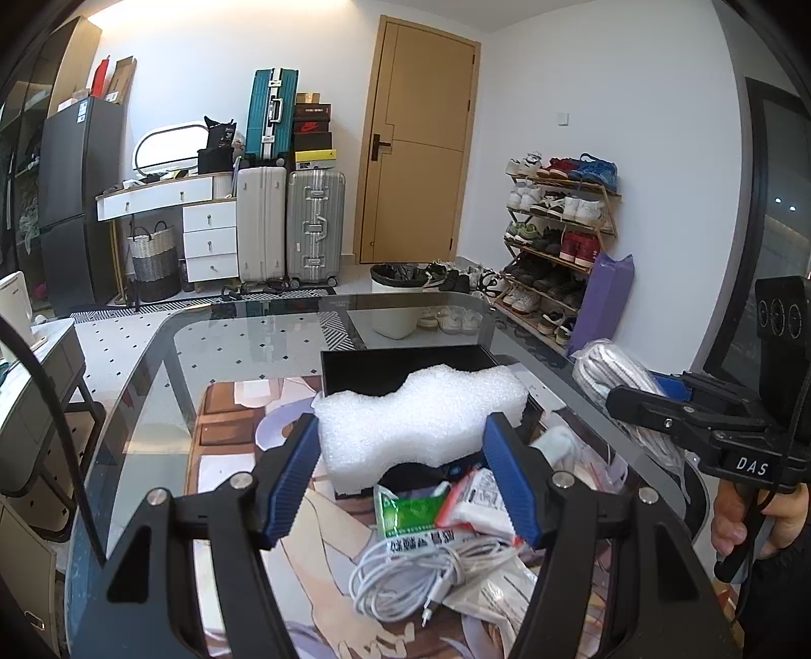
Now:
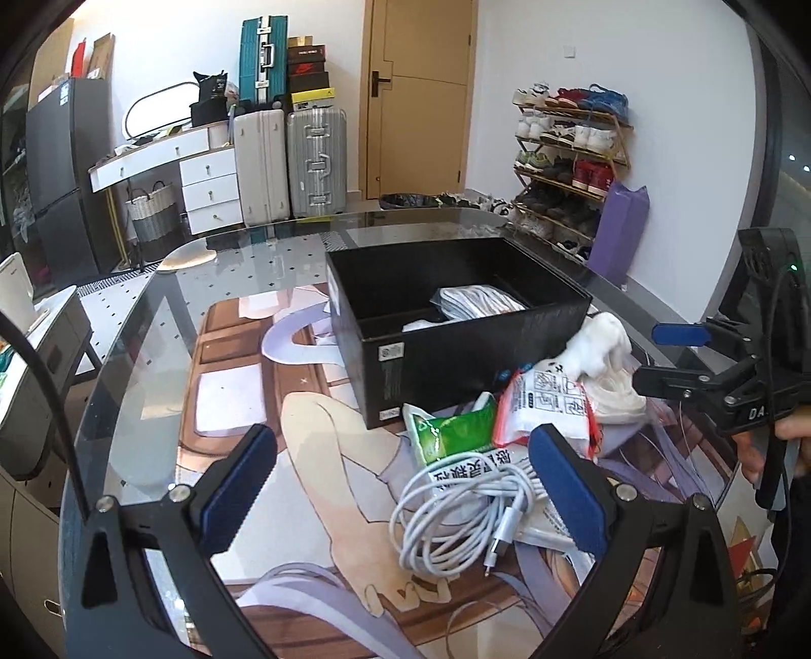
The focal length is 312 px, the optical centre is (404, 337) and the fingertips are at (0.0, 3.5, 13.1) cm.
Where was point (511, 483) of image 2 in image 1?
[445, 560]
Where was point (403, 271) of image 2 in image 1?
[384, 374]
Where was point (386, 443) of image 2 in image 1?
[360, 532]
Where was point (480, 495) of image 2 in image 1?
[422, 566]
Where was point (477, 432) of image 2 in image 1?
[429, 513]
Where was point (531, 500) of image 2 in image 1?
[461, 574]
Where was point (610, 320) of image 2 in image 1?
[563, 433]
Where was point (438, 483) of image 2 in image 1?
[391, 553]
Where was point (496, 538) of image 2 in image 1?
[429, 598]
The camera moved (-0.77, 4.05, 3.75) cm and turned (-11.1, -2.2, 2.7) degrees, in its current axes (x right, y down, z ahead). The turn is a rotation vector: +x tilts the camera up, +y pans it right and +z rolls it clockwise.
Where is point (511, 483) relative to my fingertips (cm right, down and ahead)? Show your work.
In image 1: (445, 560)
Lens distortion: too large to triangulate
Estimated depth ≈ 13.3 cm
Right of the camera ≈ 5.2 cm
Down from the camera ≈ 7.1 cm
Offset = (right, down, depth) − fingertips = (5.2, 7.1, 13.3) − (0.0, 3.5, 13.1) = (5.2, 3.6, 0.2) cm
Would closing now pinch that exact spot? no
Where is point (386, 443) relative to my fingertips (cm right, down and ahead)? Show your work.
In image 1: (360, 532)
Lens distortion: too large to triangulate
Estimated depth ≈ 18.7 cm
Right of the camera ≈ -1.1 cm
Down from the camera ≈ 6.7 cm
Offset = (right, down, depth) − fingertips = (-1.1, 6.7, 18.7) − (0.0, 3.5, 13.1) = (-1.1, 3.2, 5.6) cm
Would closing now pinch that exact spot? no
